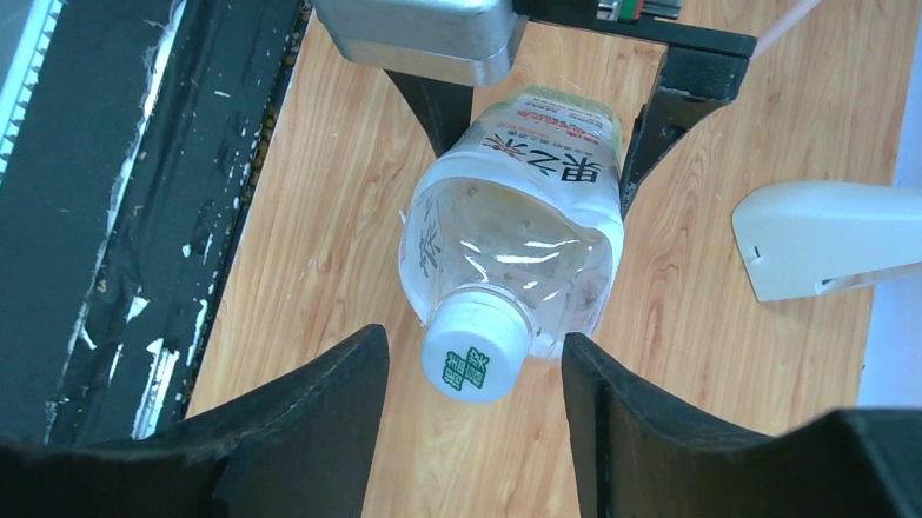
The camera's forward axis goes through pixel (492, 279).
Give the 3D coordinates of the bottle relative to the camera origin, in millimeters, with the axis convention x right, y down, z forward. -> 6, -10, 180
